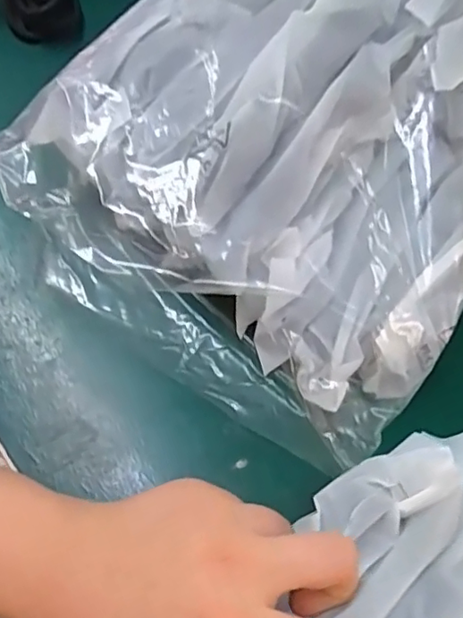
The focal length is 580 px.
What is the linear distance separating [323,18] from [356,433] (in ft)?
0.61

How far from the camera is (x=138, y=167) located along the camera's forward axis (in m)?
0.26

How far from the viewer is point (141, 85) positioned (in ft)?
0.91

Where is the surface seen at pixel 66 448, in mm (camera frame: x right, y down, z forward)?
(-78, 66, 260)

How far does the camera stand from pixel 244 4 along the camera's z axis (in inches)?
11.82

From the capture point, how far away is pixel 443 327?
0.27 metres

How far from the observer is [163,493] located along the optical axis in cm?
22.6

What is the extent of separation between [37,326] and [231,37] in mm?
159

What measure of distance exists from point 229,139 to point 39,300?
11.9 centimetres

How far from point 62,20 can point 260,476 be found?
0.907ft

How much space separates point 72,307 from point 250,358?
0.304ft

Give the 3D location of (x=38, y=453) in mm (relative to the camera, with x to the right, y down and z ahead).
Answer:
(-90, 68, 257)

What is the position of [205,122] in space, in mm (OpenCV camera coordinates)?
(-12, -73, 265)

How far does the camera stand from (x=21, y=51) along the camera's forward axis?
365mm

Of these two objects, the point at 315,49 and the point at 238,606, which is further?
the point at 315,49

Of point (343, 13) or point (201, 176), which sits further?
point (343, 13)

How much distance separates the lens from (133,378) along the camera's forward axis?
0.919ft

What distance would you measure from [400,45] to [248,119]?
0.09 m

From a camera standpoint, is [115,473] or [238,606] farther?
[115,473]

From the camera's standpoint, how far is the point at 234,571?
194 mm

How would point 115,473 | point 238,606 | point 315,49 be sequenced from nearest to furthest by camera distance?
1. point 238,606
2. point 115,473
3. point 315,49

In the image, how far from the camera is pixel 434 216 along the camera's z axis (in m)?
0.29

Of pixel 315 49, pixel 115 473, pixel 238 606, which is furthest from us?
pixel 315 49
